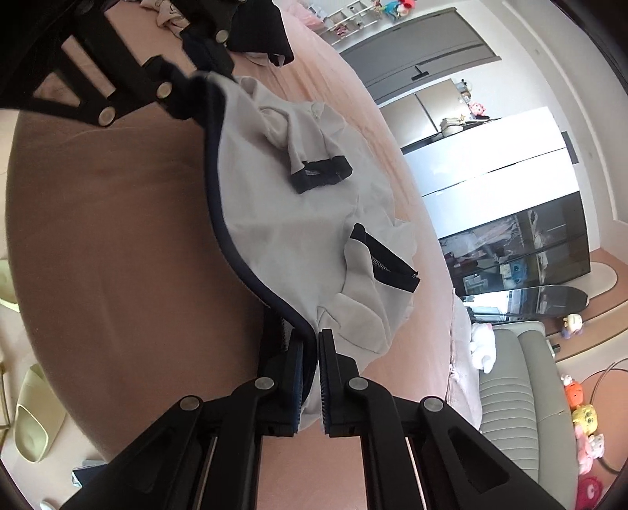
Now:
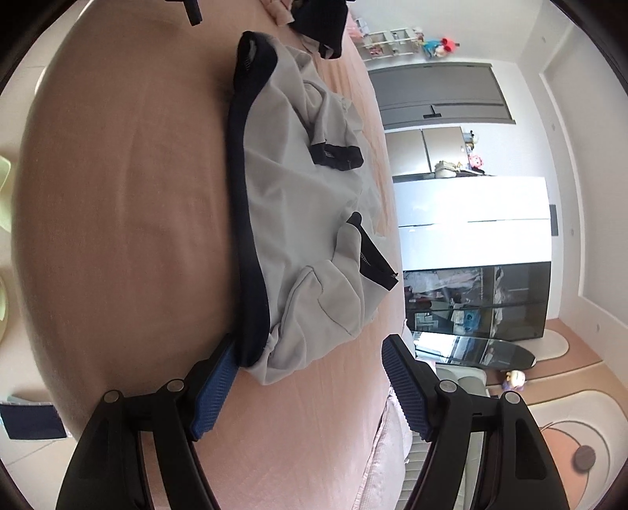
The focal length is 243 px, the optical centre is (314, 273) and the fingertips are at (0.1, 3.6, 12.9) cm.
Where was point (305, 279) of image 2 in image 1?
[320, 320]
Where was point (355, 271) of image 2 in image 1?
[370, 289]
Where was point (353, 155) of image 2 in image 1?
[340, 166]
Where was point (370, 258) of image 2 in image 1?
[387, 263]
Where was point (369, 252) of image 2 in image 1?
[384, 258]
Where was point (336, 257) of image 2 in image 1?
[349, 277]
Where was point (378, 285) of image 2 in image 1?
[401, 289]
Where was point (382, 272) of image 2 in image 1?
[402, 274]
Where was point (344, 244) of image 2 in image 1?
[354, 262]
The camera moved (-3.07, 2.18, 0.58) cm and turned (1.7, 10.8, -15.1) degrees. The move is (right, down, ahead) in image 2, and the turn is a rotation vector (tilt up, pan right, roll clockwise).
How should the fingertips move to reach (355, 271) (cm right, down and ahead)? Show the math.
Match in image 1: (370, 289)
Lens distortion: small
With the camera's turn undone = (370, 289) rotated by (-1.7, -10.8, 15.1) degrees = (317, 304)
Shift in x = 317 - 355 = -38 px
Pixels from centre = 317 - 314 = 3 px
Depth = (focal length · move right - pixels from centre · move ahead) / shift = (243 · (-3.07) - 3 · 0.58) / (-38) = (-746.01 - 1.74) / (-38) = -747.75 / (-38) = 19.7 cm
Right of the camera = (x - centre x) · depth / focal length = (355 - 314) · 19.7 / 243 = 3.3 cm
Down from the camera = (y - centre y) · depth / focal length = (271 - 273) · 19.7 / 243 = -0.2 cm
Offset = (right, down, depth) - fingertips = (3.3, -0.2, 19.7) - (0.1, 3.6, 12.9) = (3.2, -3.8, 6.8) cm
Would the fingertips close on that exact spot? no
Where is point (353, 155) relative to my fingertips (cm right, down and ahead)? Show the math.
Match in image 1: (340, 166)
Lens distortion: small
With the camera's turn undone = (340, 166) rotated by (-1.7, -10.8, 15.1) degrees = (320, 180)
Shift in x = 320 - 353 = -33 px
Pixels from centre = 320 - 314 = 6 px
Depth = (focal length · move right - pixels from centre · move ahead) / shift = (243 · (-3.07) - 6 · 0.58) / (-33) = (-746.01 - 3.48) / (-33) = -749.49 / (-33) = 22.7 cm
Right of the camera ≈ 4.0 cm
Down from the camera ≈ -12.1 cm
Offset = (right, down, depth) - fingertips = (4.0, -12.1, 22.7) - (0.1, 3.6, 12.9) = (3.9, -15.7, 9.8) cm
Would the fingertips close on that exact spot? no
